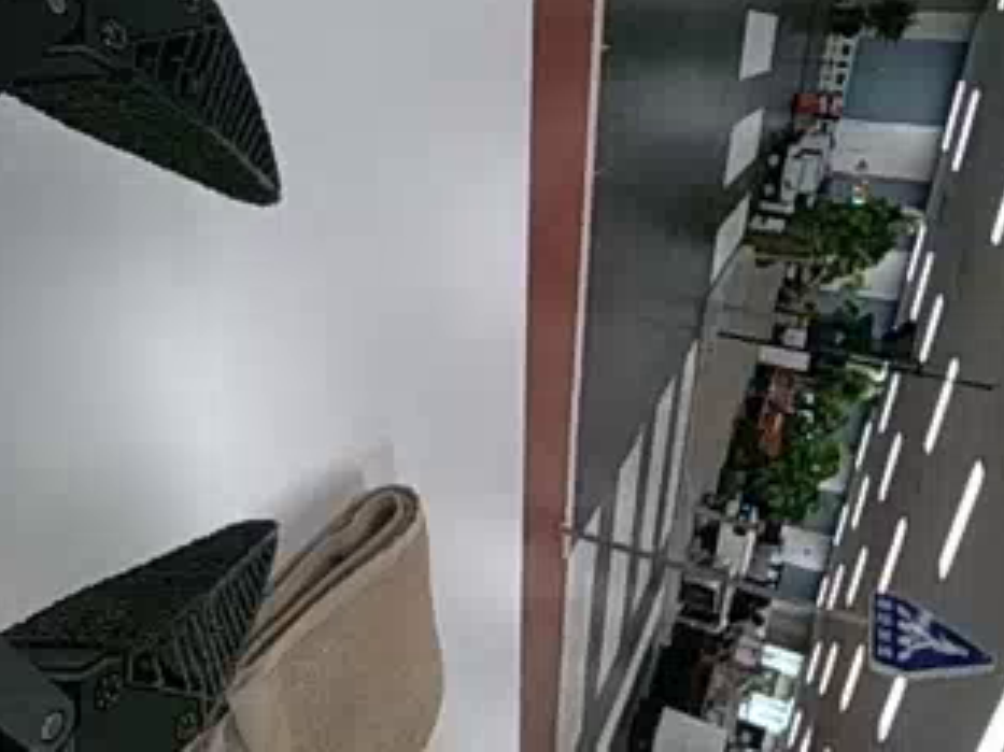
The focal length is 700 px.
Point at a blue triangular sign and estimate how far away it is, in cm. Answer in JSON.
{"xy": [921, 637], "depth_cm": 304.5}
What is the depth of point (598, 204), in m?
3.395
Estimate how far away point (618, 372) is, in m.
4.345
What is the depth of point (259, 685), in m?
0.292
